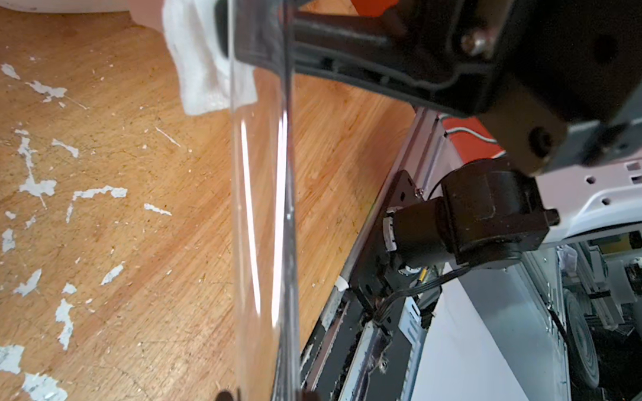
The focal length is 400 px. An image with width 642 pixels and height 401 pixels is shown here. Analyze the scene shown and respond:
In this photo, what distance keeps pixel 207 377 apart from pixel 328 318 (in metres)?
0.13

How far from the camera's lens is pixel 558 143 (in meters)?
0.12

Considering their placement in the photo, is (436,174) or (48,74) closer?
(48,74)

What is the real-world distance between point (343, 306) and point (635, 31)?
29.7 centimetres

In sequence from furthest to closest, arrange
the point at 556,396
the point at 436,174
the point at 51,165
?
the point at 556,396
the point at 436,174
the point at 51,165

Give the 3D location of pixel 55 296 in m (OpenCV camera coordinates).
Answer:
(-0.134, 0.045, 0.187)

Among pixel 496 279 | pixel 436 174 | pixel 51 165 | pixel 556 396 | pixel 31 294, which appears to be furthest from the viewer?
pixel 556 396

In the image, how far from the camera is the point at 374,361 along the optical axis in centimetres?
37.4

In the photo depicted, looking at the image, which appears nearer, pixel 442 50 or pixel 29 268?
pixel 442 50

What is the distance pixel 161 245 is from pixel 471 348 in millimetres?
437

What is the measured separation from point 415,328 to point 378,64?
1.228 ft

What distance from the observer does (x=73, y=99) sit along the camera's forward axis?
0.22 m

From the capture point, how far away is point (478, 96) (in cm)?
12.9

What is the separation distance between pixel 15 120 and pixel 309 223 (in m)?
0.23

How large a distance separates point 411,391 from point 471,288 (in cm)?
22.8

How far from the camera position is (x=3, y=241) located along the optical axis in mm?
176

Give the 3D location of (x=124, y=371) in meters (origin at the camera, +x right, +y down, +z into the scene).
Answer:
(-0.105, 0.085, 0.204)

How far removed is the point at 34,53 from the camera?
0.21m

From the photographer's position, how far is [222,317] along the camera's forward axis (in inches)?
10.24

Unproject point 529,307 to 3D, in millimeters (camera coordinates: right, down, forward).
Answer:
(363, 177, 760)

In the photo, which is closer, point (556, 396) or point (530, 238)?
point (530, 238)

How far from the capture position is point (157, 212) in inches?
9.60

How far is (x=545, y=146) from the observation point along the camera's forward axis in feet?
0.42
